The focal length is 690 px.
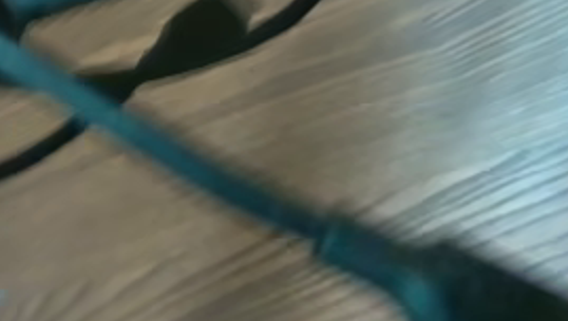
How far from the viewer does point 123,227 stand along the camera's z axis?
1.709ft

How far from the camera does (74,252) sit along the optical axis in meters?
0.547

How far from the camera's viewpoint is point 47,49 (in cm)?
54.7

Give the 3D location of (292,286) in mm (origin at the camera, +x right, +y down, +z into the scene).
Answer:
(5, 80, 457)

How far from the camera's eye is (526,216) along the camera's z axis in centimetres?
38.3

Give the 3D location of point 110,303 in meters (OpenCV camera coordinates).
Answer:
(-0.130, 0.106, 0.532)

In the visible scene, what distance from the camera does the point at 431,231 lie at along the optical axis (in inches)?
16.11

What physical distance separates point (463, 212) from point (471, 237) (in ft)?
0.048

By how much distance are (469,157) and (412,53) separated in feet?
0.225

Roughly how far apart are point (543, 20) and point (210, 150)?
23.3 cm

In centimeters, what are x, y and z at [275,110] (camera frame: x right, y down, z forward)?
(-0.6, -3.3, 45.2)

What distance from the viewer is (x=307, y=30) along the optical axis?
0.436 metres

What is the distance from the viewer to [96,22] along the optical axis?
52.0cm

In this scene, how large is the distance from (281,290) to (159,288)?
0.331 ft

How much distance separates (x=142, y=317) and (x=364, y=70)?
248mm

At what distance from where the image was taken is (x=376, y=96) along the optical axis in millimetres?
417

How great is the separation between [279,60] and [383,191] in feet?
0.354

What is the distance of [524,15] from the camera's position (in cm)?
37.2
